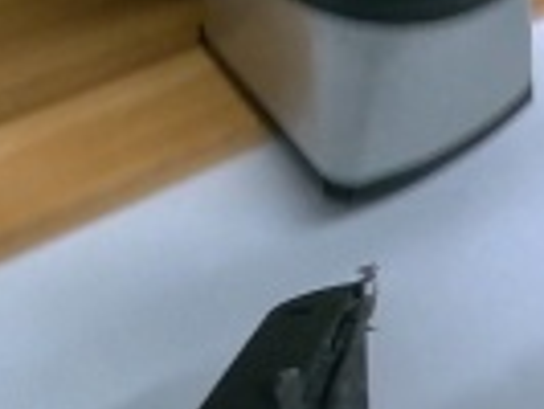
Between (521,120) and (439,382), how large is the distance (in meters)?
0.064

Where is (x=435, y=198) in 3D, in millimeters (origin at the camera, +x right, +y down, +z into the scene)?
(33, -1, 181)

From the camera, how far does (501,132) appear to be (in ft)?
0.617

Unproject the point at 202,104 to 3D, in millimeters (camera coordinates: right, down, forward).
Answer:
(-12, -19, 184)

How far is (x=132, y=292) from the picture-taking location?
0.174 metres

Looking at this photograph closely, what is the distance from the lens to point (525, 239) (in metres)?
0.174

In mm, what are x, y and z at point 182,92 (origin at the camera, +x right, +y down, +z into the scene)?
(-16, -21, 186)

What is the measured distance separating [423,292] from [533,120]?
4.9 cm

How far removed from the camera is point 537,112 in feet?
0.623

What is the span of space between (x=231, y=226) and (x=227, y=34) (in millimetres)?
36

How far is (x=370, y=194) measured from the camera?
171 millimetres

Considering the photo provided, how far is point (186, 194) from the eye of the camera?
0.603 ft

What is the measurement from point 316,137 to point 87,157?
0.145 feet

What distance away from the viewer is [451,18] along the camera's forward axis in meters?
0.134

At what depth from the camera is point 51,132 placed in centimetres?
18.2

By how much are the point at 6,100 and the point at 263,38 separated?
58mm

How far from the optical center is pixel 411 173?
0.555 feet
